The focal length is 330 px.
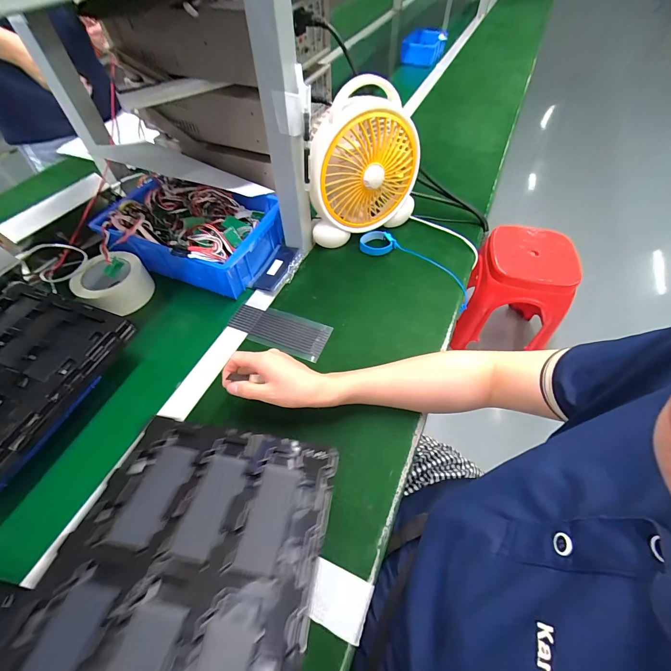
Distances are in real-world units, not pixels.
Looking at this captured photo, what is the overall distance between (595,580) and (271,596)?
226 millimetres

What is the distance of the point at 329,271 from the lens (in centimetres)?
59.8

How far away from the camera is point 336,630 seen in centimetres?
31.9

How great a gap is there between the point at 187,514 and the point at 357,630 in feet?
0.662

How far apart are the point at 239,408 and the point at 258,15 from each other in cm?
46.1

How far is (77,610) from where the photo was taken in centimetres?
24.8

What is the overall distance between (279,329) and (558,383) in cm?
38.3

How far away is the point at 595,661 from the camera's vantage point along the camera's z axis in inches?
5.88

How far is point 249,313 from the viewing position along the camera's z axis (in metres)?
0.553

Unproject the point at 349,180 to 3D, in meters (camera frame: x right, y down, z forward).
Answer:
(0.024, -0.265, 0.557)

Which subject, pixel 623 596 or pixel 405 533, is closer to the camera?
pixel 623 596

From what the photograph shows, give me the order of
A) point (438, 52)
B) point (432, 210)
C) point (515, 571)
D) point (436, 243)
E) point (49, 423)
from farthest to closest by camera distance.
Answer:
point (438, 52) > point (432, 210) > point (436, 243) > point (49, 423) > point (515, 571)

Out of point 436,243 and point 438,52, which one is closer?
point 436,243

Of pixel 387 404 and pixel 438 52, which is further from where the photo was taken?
pixel 438 52

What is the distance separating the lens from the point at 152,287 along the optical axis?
1.938 feet

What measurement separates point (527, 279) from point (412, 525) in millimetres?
968

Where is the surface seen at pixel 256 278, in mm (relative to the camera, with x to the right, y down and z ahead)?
(-144, -104, 595)

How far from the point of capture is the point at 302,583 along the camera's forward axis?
0.269 meters

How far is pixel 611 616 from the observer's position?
152mm

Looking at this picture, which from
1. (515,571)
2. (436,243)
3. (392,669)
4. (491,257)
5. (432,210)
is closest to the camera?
(515,571)

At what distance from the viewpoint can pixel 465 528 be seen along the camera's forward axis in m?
0.267

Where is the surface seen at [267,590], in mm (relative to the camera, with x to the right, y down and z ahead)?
(-55, 208, 267)

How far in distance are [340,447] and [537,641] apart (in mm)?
272
